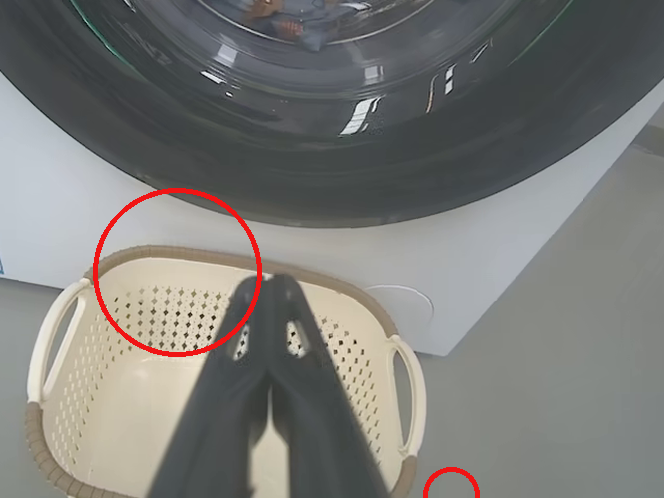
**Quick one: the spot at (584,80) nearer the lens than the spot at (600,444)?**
yes

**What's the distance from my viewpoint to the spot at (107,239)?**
The spot at (107,239) sits 45.1 centimetres from the camera.

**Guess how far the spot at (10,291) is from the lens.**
Seen from the camera, the spot at (10,291) lies at a depth of 50.7 centimetres.

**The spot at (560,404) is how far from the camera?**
From the lens, the spot at (560,404) is about 62.4 centimetres away.

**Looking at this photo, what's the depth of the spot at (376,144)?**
Relative to the camera, the spot at (376,144) sits at a depth of 34.5 centimetres.

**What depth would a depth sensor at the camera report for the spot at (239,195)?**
The range from the camera to the spot at (239,195) is 36.5 centimetres.

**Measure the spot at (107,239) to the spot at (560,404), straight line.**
A string stretched from the spot at (107,239) to the spot at (560,404) would measure 53.3 centimetres.

